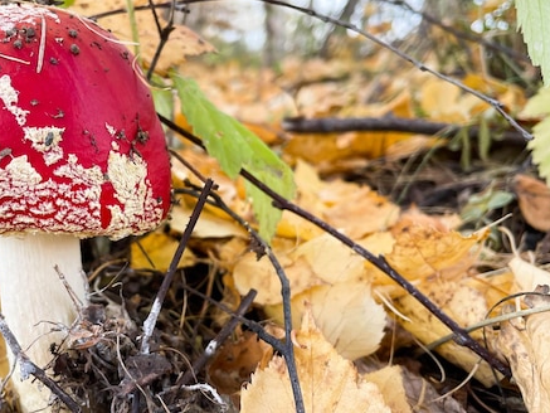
Which of the green leaf at (237, 152) and the mushroom cap is at the greater distance from the camera?
A. the mushroom cap
B. the green leaf

B

I need the actual distance from the green leaf at (237, 152) to the mushroom cap at (25, 129), not the on-screen one.
A. 0.084 metres
B. 0.046 metres

A

How far from the dead twig at (366, 254) is the yellow fallen leaf at (340, 316)?
A. 0.011 metres
B. 0.024 metres

B

